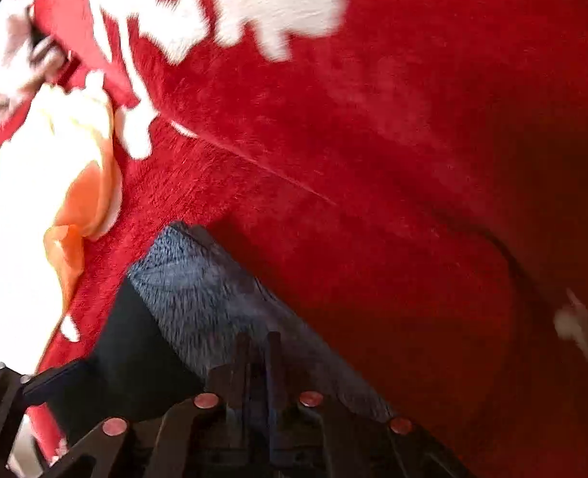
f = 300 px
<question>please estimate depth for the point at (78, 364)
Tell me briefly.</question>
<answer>0.150 metres or so.</answer>
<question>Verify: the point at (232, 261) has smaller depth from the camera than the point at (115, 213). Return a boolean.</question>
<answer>True</answer>
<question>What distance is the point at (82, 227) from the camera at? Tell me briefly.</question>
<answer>Estimated at 0.193 metres.</answer>
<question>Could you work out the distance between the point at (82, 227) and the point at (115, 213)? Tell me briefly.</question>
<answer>Looks like 0.031 metres.</answer>
